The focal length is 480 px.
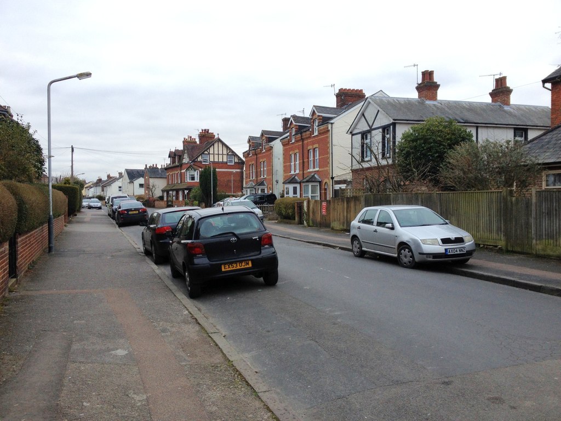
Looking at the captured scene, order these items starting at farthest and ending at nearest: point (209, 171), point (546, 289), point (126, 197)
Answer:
1. point (209, 171)
2. point (126, 197)
3. point (546, 289)

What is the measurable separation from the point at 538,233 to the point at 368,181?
9.89m

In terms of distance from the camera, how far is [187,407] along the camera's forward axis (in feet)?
13.7

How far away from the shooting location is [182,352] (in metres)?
5.68

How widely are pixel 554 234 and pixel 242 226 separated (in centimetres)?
819

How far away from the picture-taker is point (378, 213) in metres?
13.3

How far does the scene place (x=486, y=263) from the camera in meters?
11.6

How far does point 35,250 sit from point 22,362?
339 inches

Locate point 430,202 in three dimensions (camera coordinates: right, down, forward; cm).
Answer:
(519, -29, 1661)

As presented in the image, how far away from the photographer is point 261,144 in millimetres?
55312

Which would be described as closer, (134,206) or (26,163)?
(26,163)

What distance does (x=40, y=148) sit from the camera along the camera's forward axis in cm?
2023

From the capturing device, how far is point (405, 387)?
4.45m

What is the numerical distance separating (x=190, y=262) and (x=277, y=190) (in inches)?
1633

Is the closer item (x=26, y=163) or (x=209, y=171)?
(x=26, y=163)

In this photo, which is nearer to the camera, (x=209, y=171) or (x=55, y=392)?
(x=55, y=392)

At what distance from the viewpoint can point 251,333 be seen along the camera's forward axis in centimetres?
646

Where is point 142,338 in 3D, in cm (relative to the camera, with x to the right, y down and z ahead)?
(-178, 166, 623)

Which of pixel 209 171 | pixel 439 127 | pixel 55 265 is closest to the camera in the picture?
pixel 55 265

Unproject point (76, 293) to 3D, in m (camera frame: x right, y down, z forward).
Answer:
(-3.87, 1.56, 9.13)

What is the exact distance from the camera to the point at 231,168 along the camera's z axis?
70.0 metres

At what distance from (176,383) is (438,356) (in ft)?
9.13

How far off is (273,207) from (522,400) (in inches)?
1305
